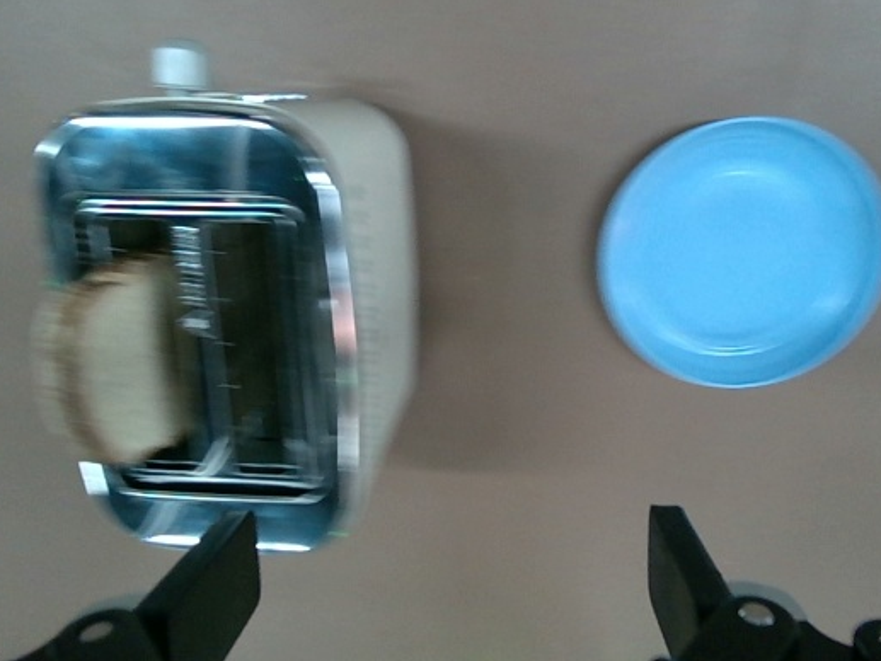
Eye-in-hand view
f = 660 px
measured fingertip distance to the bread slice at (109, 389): 23 centimeters
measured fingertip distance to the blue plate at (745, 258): 38 centimeters
